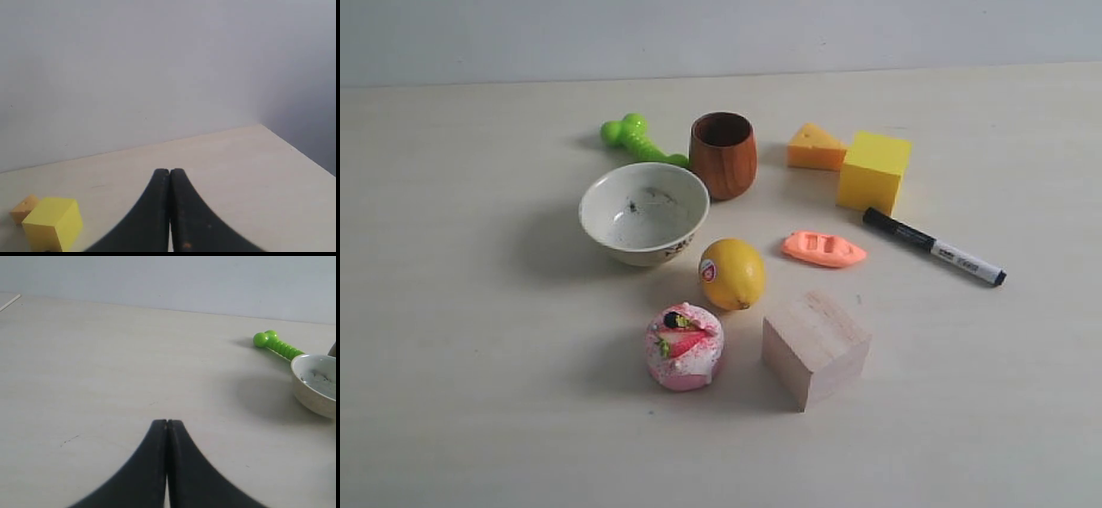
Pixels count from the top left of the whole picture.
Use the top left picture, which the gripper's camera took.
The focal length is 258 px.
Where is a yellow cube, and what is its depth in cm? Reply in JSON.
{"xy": [53, 223], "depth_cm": 39.3}
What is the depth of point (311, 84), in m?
0.752
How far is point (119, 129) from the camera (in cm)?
67.5
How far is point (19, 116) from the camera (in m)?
0.606
